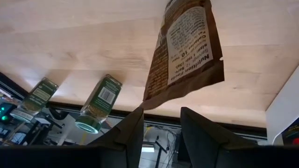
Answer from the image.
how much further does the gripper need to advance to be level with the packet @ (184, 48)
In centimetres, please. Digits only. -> 1.7
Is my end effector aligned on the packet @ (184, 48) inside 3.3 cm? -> No
